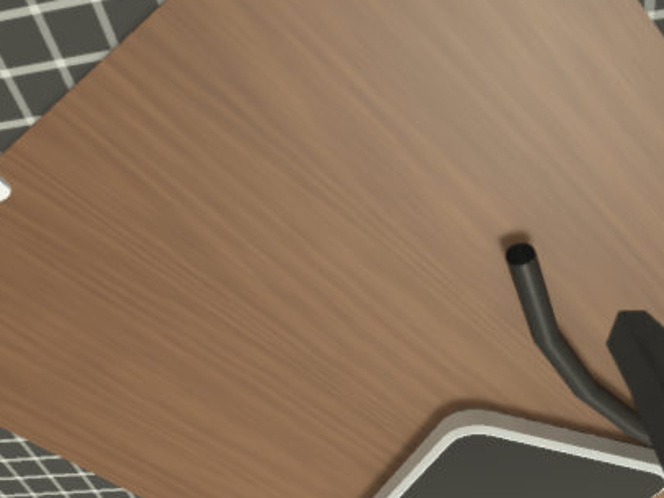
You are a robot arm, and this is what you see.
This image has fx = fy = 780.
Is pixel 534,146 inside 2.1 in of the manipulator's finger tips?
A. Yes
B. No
B
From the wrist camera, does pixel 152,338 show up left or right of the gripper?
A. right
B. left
B
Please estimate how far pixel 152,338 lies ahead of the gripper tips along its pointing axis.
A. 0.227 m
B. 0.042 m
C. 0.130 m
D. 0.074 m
D
